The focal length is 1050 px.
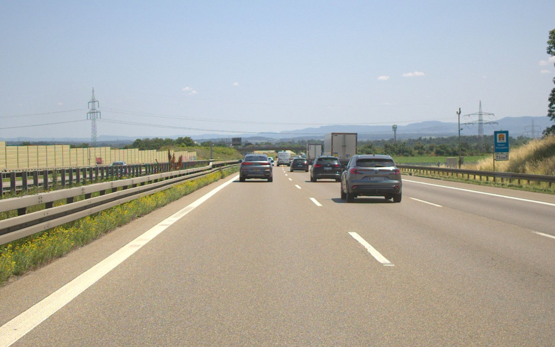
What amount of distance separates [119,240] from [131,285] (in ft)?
20.7

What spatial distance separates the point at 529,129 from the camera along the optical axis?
59.8 meters

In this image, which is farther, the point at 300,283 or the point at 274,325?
the point at 300,283

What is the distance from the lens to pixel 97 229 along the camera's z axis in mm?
18325

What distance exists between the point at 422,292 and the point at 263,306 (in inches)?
84.9

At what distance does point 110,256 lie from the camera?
15414 mm

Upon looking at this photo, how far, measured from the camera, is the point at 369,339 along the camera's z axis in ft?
28.5

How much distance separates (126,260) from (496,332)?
708 cm

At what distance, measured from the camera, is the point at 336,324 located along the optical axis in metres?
9.47

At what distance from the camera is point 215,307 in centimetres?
1054

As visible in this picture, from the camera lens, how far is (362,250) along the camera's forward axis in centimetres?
1669

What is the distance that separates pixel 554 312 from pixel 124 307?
13.8 ft

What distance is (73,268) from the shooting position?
1385cm

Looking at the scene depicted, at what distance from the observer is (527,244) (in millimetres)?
18071

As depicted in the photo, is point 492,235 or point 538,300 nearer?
point 538,300

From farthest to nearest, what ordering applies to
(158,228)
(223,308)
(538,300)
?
1. (158,228)
2. (538,300)
3. (223,308)

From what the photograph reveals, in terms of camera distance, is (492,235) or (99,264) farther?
(492,235)

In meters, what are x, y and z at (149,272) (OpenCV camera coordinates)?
(-1.64, 1.26, 13.42)

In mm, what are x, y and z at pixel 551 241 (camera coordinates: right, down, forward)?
(4867, 1203, 18715)

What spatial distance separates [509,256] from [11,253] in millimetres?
7503

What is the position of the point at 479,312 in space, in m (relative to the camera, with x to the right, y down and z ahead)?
(1.98, 1.35, 10.32)

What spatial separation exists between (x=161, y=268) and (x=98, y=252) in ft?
7.97

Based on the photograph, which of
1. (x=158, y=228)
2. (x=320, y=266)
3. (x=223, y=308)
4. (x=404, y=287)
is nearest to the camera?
(x=223, y=308)
